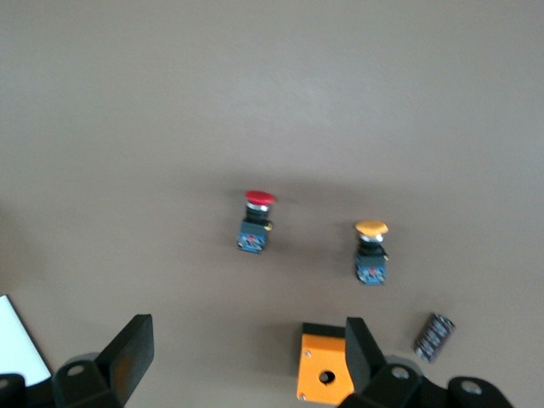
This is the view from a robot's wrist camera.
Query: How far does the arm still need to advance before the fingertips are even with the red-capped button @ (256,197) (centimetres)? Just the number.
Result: 26.3
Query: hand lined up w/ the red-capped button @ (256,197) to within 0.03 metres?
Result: No.
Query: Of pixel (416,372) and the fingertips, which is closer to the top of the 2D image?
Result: The fingertips.
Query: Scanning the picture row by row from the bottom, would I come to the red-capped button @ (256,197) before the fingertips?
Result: No.
